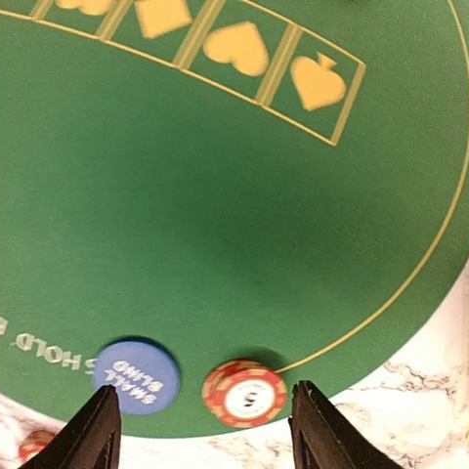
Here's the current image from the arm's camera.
The blue round button at pixel (145, 375) within 1.6 in of the fingers' ends? True or false?
false
